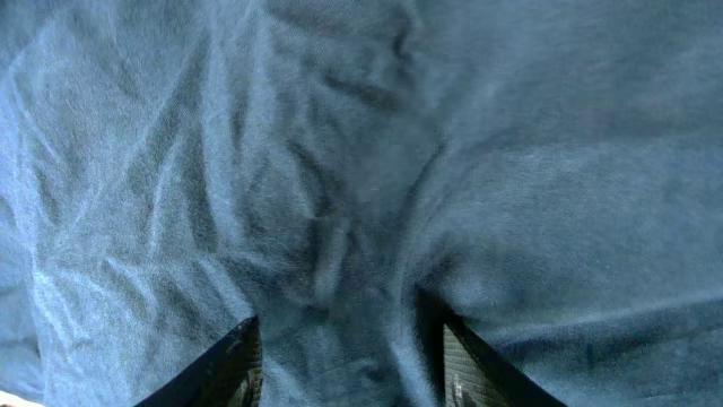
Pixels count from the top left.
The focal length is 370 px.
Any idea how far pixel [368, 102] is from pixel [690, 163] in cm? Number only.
7.0
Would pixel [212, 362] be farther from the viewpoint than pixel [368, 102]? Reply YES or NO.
NO
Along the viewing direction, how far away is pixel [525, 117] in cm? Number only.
8.1
